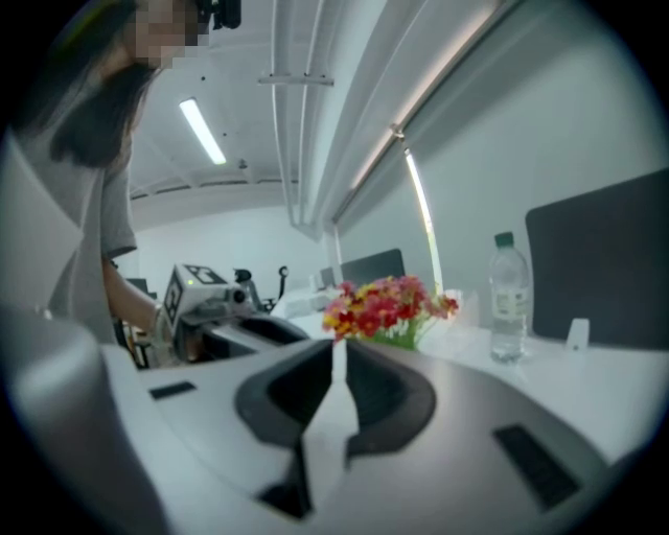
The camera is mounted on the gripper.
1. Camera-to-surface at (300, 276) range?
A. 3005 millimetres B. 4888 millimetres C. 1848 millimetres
A
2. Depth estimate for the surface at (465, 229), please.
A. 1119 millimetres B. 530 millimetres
B
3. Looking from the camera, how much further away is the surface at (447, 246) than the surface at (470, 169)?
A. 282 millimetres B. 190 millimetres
B
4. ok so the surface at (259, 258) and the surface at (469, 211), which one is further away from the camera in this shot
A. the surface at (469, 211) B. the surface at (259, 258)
B
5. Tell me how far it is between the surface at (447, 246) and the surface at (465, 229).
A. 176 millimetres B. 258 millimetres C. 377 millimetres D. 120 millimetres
D
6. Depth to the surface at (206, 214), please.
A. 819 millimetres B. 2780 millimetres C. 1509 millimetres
B
